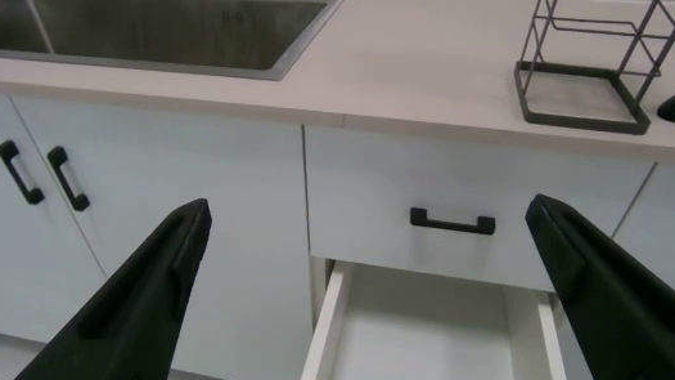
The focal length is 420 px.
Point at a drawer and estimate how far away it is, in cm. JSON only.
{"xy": [433, 369], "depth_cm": 68.7}
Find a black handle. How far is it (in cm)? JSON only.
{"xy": [58, 159], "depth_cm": 57.0}
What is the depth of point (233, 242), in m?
0.631
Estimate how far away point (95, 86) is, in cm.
49.1
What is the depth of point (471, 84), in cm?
51.2
